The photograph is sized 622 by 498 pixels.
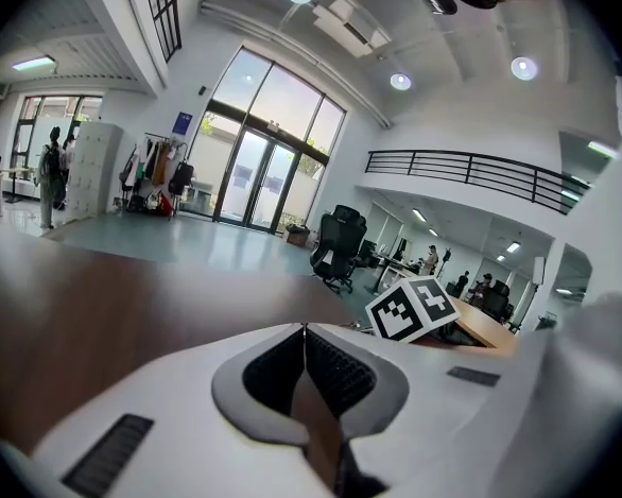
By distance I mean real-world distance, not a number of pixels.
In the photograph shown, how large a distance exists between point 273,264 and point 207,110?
11.650ft

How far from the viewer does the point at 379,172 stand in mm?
4251

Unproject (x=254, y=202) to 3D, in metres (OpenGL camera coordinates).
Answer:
(-1.426, 1.180, -3.792)

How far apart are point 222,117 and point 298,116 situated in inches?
75.16

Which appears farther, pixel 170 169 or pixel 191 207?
pixel 191 207

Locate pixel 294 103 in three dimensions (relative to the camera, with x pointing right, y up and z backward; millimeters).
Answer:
(-383, 3728, -3221)

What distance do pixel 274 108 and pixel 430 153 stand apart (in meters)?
3.981

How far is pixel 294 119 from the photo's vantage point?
11.174 feet

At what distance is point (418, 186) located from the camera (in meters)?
3.299

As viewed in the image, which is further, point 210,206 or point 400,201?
point 400,201

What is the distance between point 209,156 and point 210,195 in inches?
35.00

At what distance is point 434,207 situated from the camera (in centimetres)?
354.9

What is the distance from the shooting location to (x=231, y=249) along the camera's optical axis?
2.423 metres

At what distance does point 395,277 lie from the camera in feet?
14.059

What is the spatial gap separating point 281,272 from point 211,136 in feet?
10.765

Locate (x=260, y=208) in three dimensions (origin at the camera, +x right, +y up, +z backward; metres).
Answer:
(-1.307, 1.052, -3.962)

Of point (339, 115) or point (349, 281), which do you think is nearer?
point (349, 281)

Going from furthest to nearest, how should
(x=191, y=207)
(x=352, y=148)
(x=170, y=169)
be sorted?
(x=352, y=148), (x=191, y=207), (x=170, y=169)

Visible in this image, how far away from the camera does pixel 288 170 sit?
12.844 feet

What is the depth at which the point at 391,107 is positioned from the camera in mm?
3927

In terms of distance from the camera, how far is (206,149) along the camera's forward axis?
8.938 feet

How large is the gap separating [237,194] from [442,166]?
491.7cm

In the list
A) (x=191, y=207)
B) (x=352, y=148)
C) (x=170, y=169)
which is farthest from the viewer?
(x=352, y=148)
